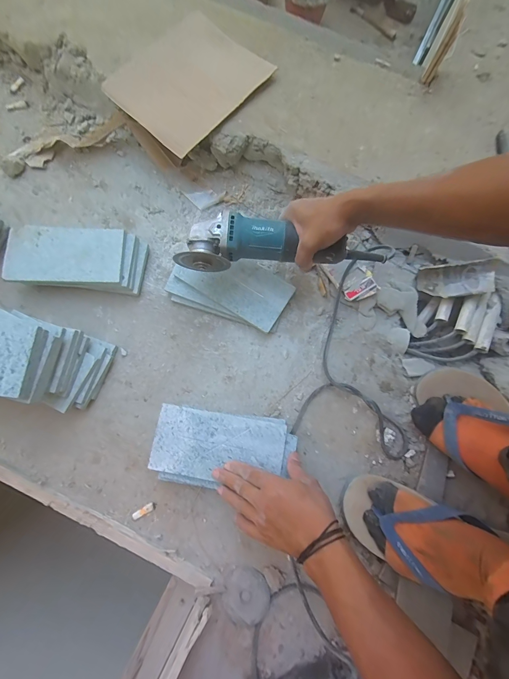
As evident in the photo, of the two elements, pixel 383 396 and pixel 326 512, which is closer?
pixel 326 512

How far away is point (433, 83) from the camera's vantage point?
0.561 metres

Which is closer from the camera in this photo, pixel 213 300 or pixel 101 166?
pixel 213 300

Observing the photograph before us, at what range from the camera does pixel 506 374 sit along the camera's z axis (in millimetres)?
499

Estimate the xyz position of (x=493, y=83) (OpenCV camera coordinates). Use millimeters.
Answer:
(456, -489, 574)

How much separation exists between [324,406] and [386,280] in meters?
0.257

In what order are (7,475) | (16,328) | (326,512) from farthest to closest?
1. (7,475)
2. (16,328)
3. (326,512)

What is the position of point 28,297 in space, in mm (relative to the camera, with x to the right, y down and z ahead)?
(-415, -77, 551)

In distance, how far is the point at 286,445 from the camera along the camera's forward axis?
473mm

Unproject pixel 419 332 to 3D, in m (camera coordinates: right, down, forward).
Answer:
(0.297, -0.013, 0.541)

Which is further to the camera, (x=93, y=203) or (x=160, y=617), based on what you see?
(x=93, y=203)

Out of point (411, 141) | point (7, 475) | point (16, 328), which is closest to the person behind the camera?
point (16, 328)

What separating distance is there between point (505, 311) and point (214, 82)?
2.128 ft

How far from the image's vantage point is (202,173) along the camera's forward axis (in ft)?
1.948

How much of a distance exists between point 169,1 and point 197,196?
0.376 m

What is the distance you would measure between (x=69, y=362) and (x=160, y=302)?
0.179 meters

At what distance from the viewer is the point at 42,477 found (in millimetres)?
492

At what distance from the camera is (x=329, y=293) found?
558 mm

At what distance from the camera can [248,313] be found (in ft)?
1.720

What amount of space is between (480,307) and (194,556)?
631mm

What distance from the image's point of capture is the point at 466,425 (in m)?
0.460

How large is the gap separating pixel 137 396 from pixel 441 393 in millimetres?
518

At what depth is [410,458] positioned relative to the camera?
0.504 meters
